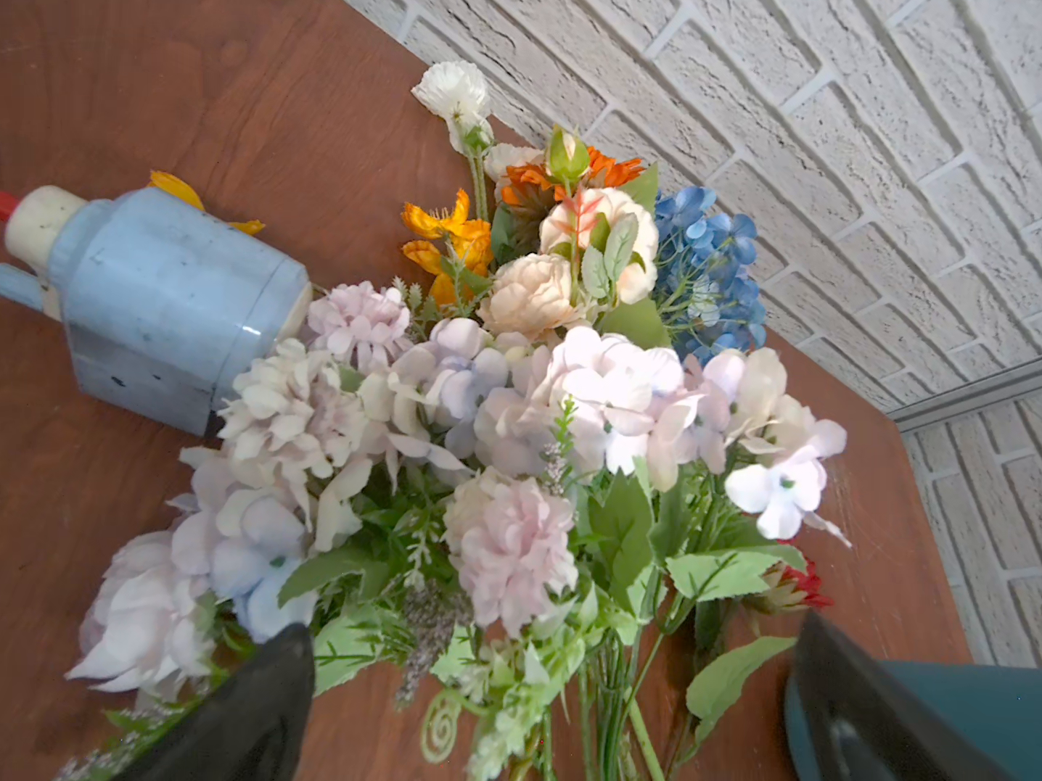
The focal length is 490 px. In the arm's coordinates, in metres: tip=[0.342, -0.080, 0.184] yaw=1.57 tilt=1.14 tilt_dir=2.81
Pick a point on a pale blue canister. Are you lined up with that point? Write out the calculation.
Pale blue canister: at (167, 303)
Where the gripper would land, going straight down: (318, 677)
Offset right in the image ≈ -0.091 m
Offset up in the image ≈ 0.095 m
Image right, in the arm's axes = (cos(yaw), sin(yaw)) = (cos(1.57), sin(1.57)) = (0.001, 1.000)
Image up, in the arm's axes = (-sin(yaw), cos(yaw)) = (-1.000, 0.001)
Move = offset right * image right + offset up * image up = -0.091 * (0.001, 1.000) + 0.095 * (-1.000, 0.001) = (-0.095, -0.091) m
Goal = tip + move = (0.342, -0.080) + (-0.095, -0.091) = (0.247, -0.171) m
Distance to move = sqrt((-0.095)^2 + (-0.091)^2) = 0.132 m
Lined up (within 0.02 m)? 0.132 >= 0.02, so no
